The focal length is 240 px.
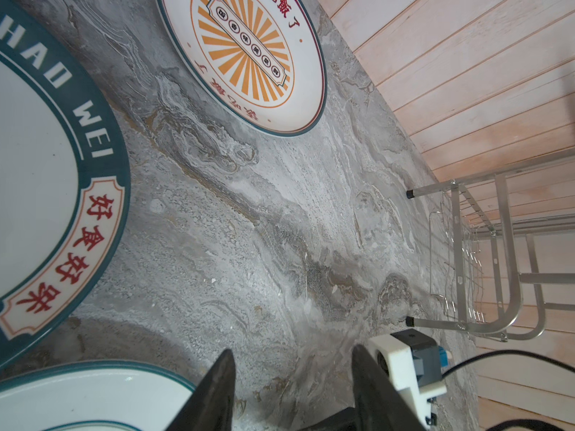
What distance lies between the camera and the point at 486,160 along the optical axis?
1.822ft

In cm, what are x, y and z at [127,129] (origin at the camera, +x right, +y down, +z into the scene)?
(-11.6, -5.9, 18.2)

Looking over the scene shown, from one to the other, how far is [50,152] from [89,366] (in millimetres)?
116

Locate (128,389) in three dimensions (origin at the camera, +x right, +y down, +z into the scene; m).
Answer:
(-0.096, 0.099, 0.147)

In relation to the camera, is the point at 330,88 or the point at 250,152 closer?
the point at 250,152

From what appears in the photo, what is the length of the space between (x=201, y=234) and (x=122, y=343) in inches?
3.38

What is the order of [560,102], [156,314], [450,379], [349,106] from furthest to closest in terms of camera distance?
[450,379] → [560,102] → [349,106] → [156,314]

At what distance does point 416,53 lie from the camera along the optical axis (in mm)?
407

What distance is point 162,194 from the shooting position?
18.9 centimetres

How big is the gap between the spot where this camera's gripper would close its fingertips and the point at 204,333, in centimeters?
12.5

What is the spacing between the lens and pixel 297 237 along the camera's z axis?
27.2 centimetres

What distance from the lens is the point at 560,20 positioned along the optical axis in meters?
0.34

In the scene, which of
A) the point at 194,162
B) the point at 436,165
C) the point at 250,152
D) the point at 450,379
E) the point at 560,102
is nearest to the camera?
the point at 194,162

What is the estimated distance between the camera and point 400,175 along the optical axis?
1.553 feet

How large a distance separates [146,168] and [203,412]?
0.552ft

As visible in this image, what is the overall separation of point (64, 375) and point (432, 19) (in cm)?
54.3

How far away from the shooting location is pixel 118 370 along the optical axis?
0.14 meters

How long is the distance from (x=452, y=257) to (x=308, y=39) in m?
0.59

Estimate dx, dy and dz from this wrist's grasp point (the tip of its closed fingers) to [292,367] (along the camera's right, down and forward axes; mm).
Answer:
(4, 91, 148)

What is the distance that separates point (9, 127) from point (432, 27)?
49.7cm

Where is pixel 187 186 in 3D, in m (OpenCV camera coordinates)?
(-0.082, -0.022, 0.203)

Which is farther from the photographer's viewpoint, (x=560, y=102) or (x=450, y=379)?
(x=450, y=379)

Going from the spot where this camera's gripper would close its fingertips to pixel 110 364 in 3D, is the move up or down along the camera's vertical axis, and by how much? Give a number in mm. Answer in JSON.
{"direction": "down", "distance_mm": 26}

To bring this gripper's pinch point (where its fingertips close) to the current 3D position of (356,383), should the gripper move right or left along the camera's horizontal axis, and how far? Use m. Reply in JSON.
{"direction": "right", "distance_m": 0.023}

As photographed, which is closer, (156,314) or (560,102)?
(156,314)

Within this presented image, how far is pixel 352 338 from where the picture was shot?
306 millimetres

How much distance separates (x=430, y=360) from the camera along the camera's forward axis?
0.18 m
